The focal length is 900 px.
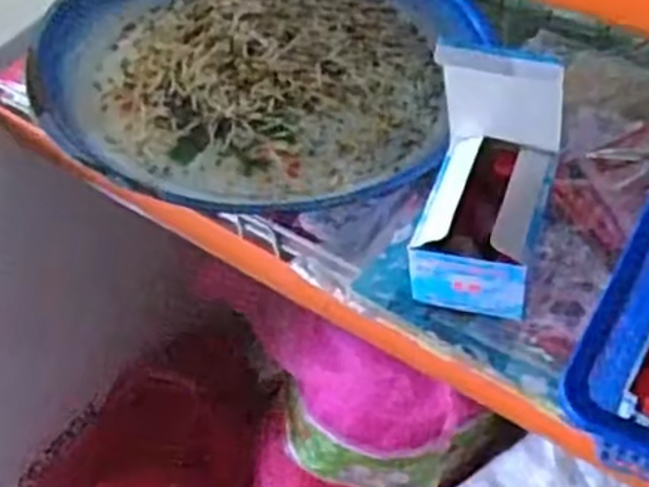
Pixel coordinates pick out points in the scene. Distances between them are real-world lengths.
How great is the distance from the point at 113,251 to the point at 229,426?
35.1 centimetres

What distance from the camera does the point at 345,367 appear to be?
36.06 inches

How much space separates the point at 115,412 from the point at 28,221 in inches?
13.63

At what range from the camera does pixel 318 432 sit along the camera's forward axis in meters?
0.997

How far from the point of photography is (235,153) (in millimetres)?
709

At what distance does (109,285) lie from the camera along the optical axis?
1195 mm

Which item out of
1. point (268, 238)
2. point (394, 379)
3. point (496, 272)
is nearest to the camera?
point (496, 272)

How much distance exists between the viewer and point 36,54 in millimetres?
738

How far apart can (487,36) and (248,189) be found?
26.5 centimetres

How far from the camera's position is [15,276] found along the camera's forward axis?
1.093m

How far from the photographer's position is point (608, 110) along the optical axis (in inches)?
27.21

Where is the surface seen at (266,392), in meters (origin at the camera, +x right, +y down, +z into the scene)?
(-0.088, 0.226, 1.362)

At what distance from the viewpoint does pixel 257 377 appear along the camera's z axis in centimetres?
135.6

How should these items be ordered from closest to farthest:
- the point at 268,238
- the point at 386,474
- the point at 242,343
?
the point at 268,238 < the point at 386,474 < the point at 242,343

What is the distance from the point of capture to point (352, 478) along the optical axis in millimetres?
1024

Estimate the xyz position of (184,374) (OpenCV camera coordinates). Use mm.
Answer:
(-203, 192, 1313)

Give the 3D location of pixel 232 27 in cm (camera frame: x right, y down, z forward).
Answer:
(-8.0, -18.8, 78.6)

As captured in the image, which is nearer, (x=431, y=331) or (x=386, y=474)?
(x=431, y=331)

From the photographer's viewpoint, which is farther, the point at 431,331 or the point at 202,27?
the point at 202,27

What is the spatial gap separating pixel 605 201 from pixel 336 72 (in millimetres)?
261

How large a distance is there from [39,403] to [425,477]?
52.8 centimetres

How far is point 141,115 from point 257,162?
0.364ft

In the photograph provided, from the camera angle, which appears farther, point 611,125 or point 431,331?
point 611,125
